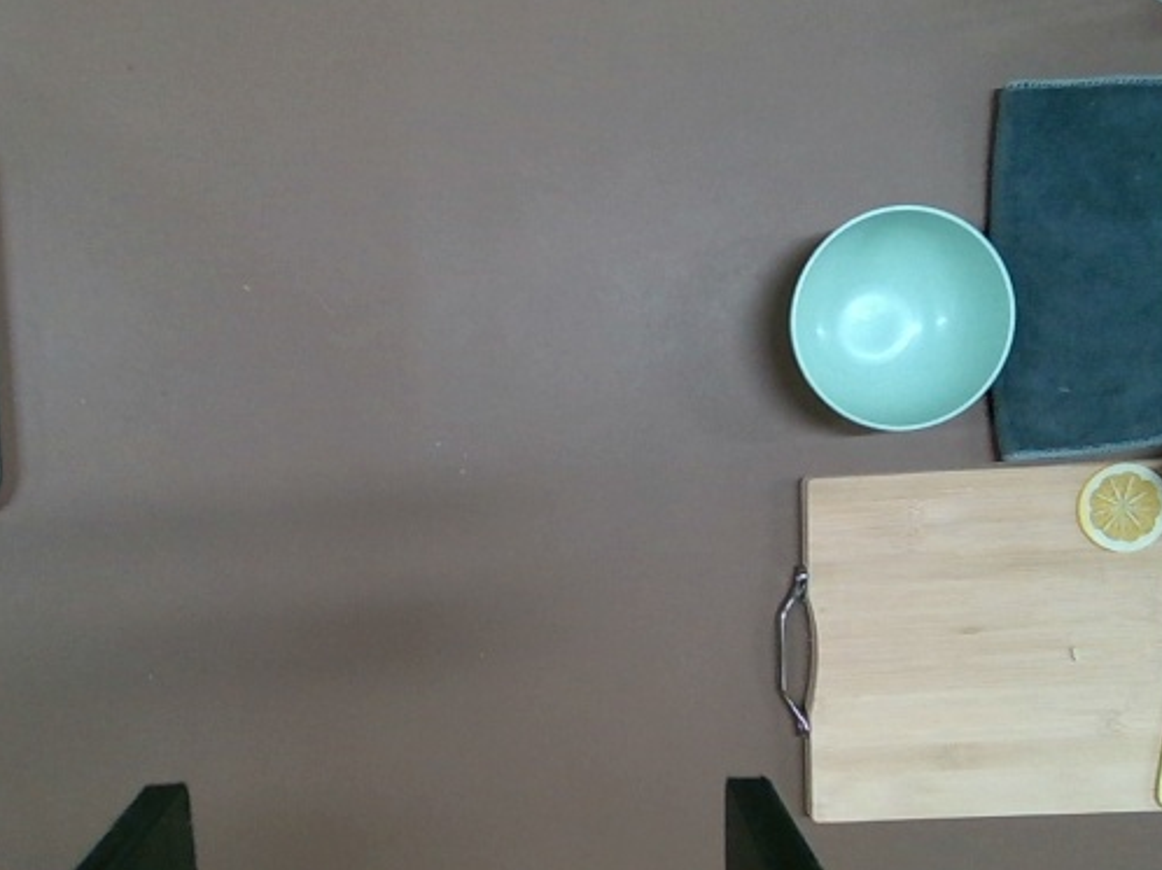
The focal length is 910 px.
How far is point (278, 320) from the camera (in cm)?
59.9
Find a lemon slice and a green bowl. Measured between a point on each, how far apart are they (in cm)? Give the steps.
Lemon slice: pixel (1125, 507), depth: about 57.9 cm
Green bowl: pixel (901, 309), depth: about 57.4 cm
Offset in the image plane: about 19.5 cm
Depth offset = 57.9 - 57.4 = 0.5 cm
Total distance = sqrt(offset in the image plane^2 + depth offset^2) = sqrt(19.5^2 + 0.5^2) = 19.5 cm
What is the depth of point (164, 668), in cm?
62.4
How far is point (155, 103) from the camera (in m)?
0.589
